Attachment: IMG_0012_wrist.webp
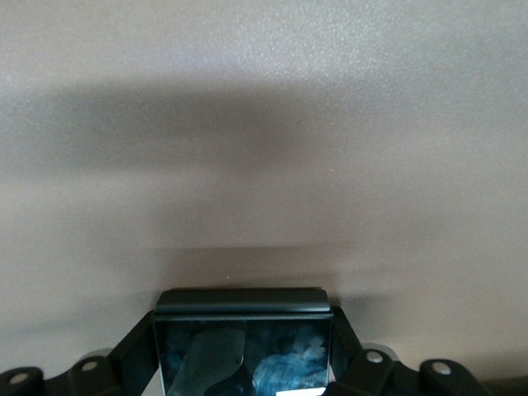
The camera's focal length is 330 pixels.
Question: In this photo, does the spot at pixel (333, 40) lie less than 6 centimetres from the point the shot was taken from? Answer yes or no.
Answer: No

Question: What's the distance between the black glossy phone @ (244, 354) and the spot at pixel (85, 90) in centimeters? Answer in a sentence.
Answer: The 3D distance between the black glossy phone @ (244, 354) and the spot at pixel (85, 90) comes to 11.7 centimetres.

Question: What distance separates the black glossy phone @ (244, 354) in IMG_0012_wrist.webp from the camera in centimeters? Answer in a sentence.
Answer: Looking through the camera, the black glossy phone @ (244, 354) in IMG_0012_wrist.webp is about 13.4 centimetres away.

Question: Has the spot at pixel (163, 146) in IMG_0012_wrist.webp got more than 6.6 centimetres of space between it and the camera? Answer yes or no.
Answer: Yes

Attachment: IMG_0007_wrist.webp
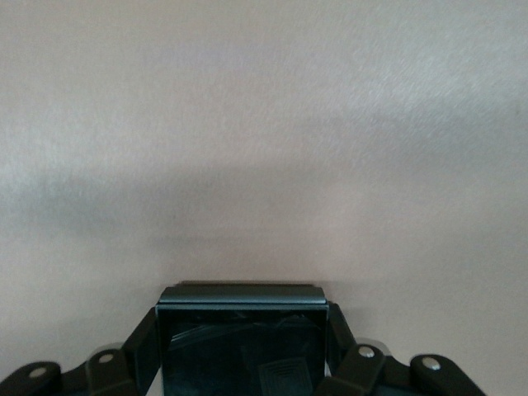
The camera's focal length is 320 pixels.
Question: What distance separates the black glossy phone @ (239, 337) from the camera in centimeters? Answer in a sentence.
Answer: The estimated depth of the black glossy phone @ (239, 337) from the camera is 13.3 centimetres.

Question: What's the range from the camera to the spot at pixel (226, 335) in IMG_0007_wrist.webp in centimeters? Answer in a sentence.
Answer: The spot at pixel (226, 335) in IMG_0007_wrist.webp lies at roughly 13.3 centimetres from the camera.

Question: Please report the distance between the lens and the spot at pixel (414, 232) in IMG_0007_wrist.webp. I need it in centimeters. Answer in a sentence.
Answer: The range from the camera to the spot at pixel (414, 232) in IMG_0007_wrist.webp is 14.0 centimetres.

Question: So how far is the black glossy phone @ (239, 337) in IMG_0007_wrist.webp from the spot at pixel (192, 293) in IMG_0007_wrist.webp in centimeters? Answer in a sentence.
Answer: In the real scene, the black glossy phone @ (239, 337) in IMG_0007_wrist.webp and the spot at pixel (192, 293) in IMG_0007_wrist.webp are separated by 2.7 centimetres, point to point.

